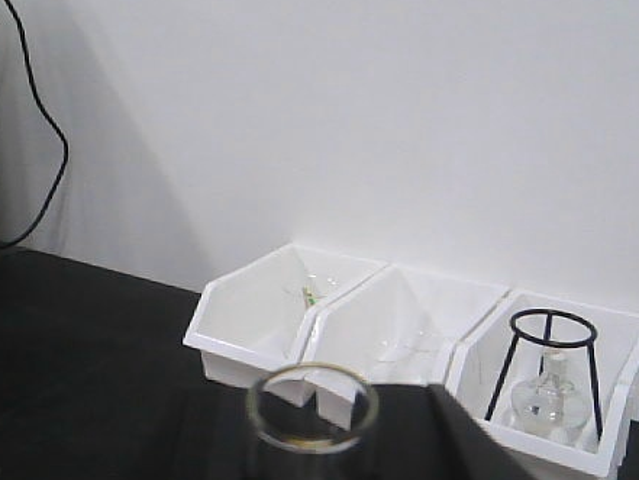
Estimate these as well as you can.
pixel (73,271) z distance from camera: 118.3 cm
pixel (549,42) z distance from camera: 74.3 cm
pixel (94,431) z distance from camera: 74.5 cm
pixel (249,369) z distance from camera: 79.0 cm
